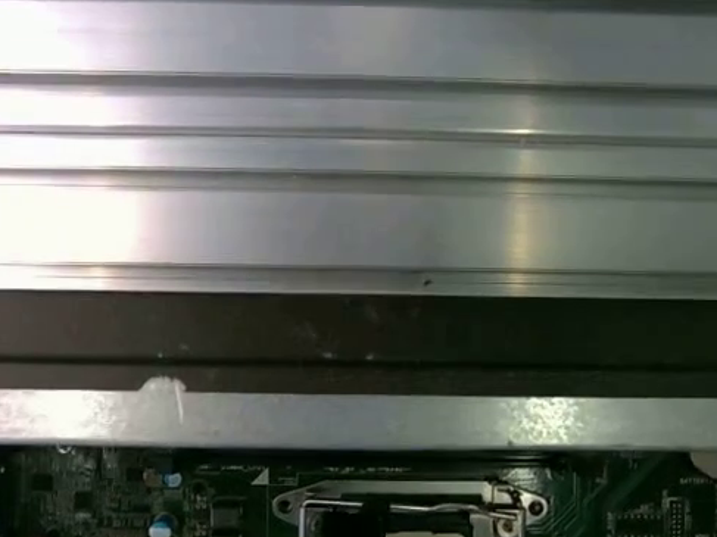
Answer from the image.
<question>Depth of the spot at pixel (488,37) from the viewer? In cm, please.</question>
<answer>Looks like 26.1 centimetres.</answer>
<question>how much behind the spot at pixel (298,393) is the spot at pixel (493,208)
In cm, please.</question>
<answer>About 19.1 centimetres.</answer>
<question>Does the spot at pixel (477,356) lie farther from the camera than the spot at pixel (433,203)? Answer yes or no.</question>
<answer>No</answer>
